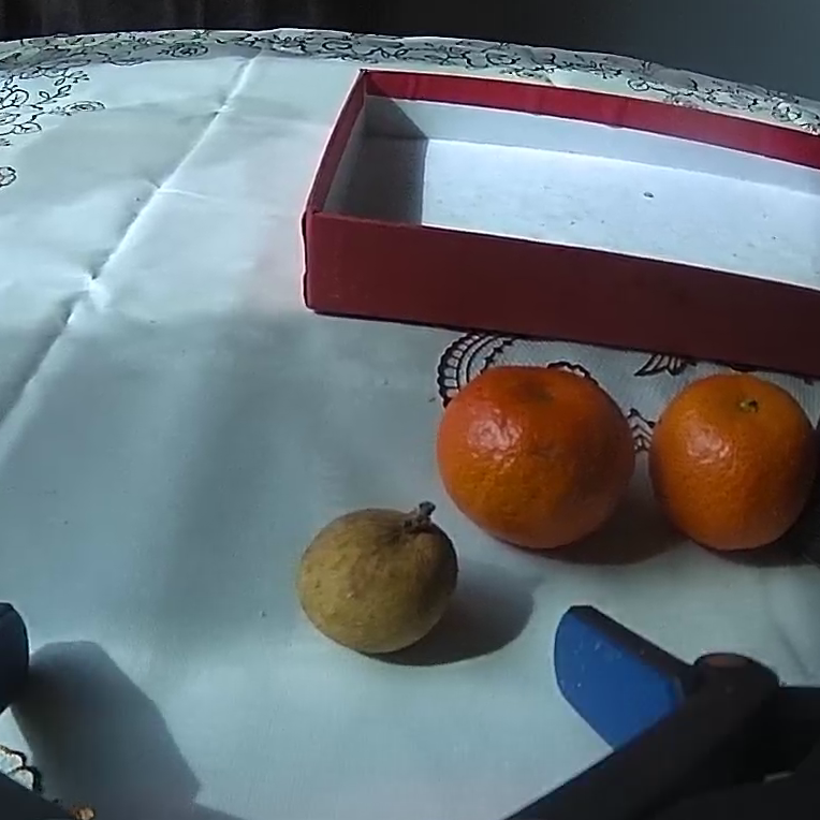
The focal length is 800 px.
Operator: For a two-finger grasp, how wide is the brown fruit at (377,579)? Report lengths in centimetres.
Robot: It's about 3.0 centimeters across.
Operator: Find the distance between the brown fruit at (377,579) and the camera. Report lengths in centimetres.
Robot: The depth is 14.3 centimeters.
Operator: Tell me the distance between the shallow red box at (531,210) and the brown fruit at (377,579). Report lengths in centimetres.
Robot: I'd say 22.2 centimeters.
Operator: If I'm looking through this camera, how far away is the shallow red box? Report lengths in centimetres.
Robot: 31.4 centimeters, roughly.
